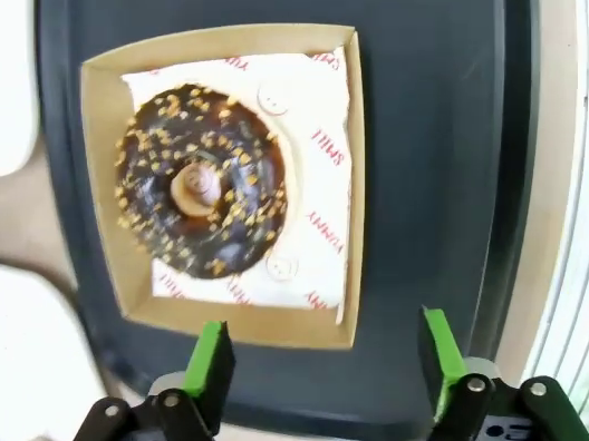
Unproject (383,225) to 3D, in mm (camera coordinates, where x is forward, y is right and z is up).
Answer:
(200, 44, -3)

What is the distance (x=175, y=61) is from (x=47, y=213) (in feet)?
0.501

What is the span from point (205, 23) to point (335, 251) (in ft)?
0.437

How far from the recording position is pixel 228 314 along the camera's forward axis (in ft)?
0.723

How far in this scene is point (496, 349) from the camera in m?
0.200

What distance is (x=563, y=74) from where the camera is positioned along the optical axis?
15.0 cm

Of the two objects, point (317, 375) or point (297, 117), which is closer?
point (297, 117)

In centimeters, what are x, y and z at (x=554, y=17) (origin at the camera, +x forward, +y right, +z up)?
(14.2, 12.0, 9.3)

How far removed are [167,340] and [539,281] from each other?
9.17 inches

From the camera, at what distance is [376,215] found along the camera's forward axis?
0.199m

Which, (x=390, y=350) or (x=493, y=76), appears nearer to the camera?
(x=493, y=76)

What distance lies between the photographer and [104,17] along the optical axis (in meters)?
0.193

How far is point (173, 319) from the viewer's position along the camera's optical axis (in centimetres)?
21.9

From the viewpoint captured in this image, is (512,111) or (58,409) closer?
(512,111)

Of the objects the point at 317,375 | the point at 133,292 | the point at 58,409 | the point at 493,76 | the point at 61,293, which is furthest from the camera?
the point at 58,409

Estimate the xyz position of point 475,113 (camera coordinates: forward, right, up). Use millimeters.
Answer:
(172, 85, 50)

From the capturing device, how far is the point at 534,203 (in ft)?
0.569

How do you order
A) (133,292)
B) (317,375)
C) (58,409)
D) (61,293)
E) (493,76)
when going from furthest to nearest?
(58,409) > (61,293) > (317,375) > (133,292) > (493,76)

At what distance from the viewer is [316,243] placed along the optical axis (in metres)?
0.204

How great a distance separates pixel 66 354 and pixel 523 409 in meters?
0.332

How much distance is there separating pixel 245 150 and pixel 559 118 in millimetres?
147

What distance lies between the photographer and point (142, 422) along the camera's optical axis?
0.314 feet

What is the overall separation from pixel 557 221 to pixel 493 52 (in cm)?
8.9
